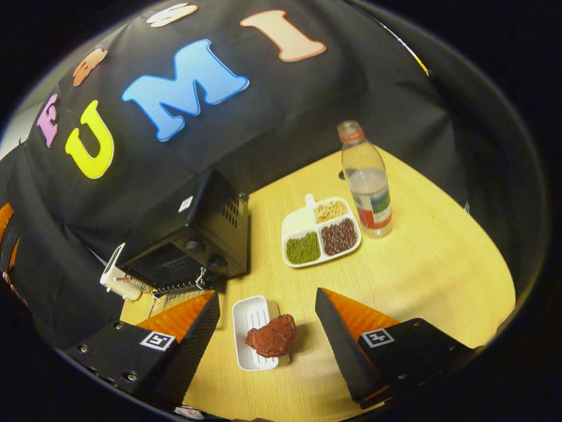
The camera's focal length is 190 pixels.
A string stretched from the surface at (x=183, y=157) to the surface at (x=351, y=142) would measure 522 mm.
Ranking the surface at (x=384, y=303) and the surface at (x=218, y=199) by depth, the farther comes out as the surface at (x=218, y=199).
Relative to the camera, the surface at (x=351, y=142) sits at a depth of 195 mm.
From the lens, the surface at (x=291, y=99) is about 444 mm away.
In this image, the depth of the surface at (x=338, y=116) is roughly 479 mm.
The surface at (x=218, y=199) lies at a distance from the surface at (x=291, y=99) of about 378 mm.
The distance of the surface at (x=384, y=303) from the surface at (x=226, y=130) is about 589 mm.
